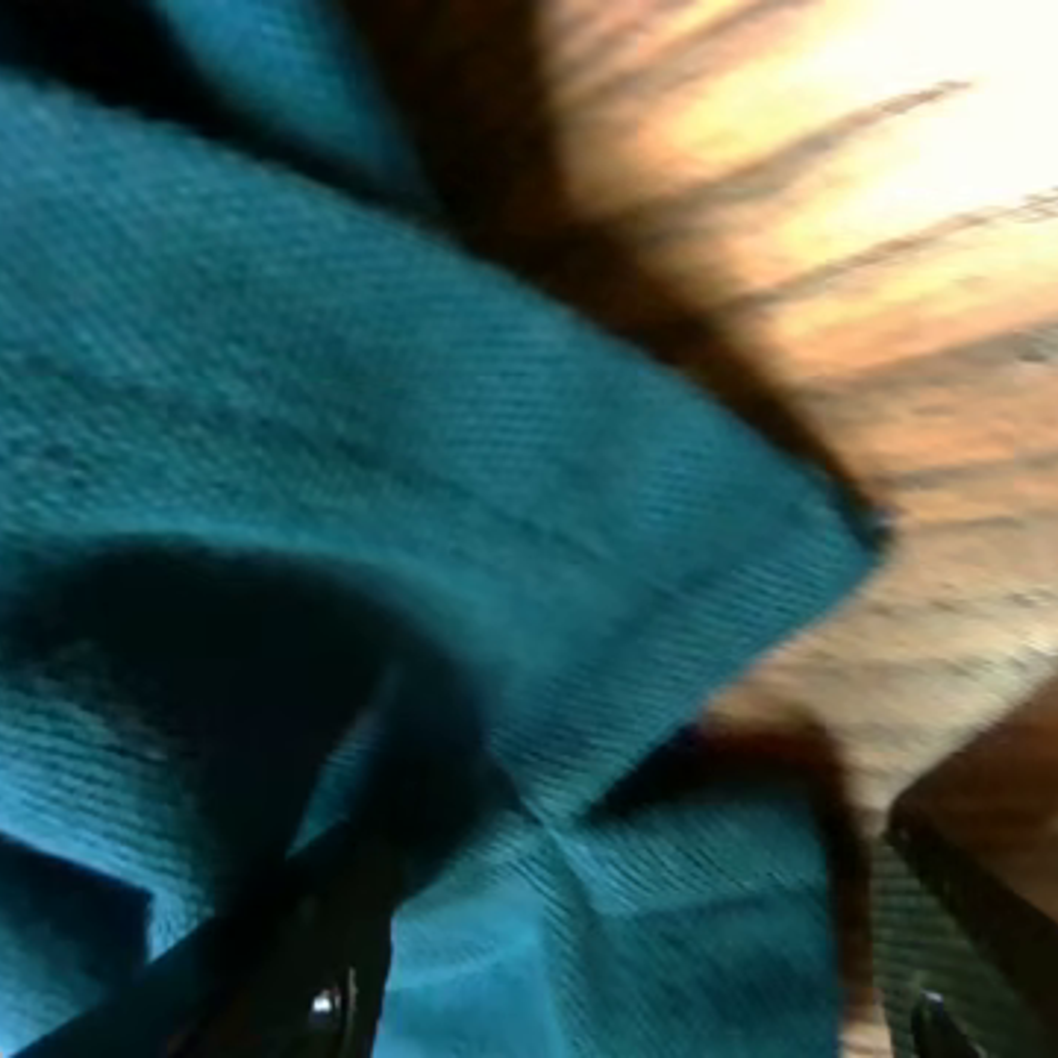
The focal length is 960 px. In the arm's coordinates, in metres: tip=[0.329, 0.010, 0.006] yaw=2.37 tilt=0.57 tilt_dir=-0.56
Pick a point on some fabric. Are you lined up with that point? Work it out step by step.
Fabric: at (204, 509)
Spot straight below the gripper: (642, 853)
Gap right in the image ~ -0.027 m
Gap up in the image ~ 0.042 m
Image right, in the arm's axes = (cos(yaw), sin(yaw)) = (cos(2.37), sin(2.37)) = (-0.717, 0.697)
Image up, in the arm's axes = (-sin(yaw), cos(yaw)) = (-0.697, -0.717)
Move = gap right * image right + gap up * image up = -0.027 * (-0.717, 0.697) + 0.042 * (-0.697, -0.717) = (-0.010, -0.049) m
Target = tip + move = (0.329, 0.010) + (-0.010, -0.049) = (0.319, -0.039) m
Distance to move = sqrt((-0.010)**2 + (-0.049)**2) = 0.050 m
Lined up (within 0.02 m)? 0.050 >= 0.02, so no
